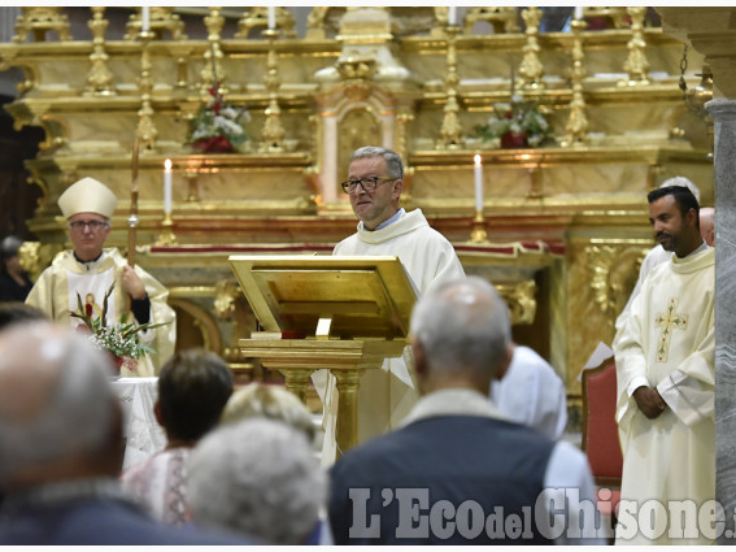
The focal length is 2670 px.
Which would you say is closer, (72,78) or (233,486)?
(233,486)

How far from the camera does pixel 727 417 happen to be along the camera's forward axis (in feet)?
29.7

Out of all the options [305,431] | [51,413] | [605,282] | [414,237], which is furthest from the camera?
[605,282]

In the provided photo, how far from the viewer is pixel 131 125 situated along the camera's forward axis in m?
18.9

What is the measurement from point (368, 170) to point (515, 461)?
4864mm

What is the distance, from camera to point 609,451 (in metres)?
12.0

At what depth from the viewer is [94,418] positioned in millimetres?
3694

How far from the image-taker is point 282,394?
5.46 m

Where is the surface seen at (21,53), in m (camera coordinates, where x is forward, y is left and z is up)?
(18.90, 2.45, 1.57)

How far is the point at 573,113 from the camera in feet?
57.3

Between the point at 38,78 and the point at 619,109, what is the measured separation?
422 cm

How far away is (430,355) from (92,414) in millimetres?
1430

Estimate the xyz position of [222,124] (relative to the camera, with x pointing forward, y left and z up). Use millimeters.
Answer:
(18032, 980, 1024)

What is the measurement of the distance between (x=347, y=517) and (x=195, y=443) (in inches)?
29.7

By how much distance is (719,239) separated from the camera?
9016 millimetres

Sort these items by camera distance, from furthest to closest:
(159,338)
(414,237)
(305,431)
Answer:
(159,338), (414,237), (305,431)

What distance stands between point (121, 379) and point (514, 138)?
7.23 m

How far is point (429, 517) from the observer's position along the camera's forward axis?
5.07m

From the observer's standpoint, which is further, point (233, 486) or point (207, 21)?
point (207, 21)

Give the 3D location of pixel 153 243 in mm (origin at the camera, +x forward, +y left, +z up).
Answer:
(17899, 1433, 217)

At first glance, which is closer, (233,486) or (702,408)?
(233,486)

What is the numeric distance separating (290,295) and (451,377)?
402cm

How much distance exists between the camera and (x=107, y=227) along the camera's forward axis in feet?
41.7
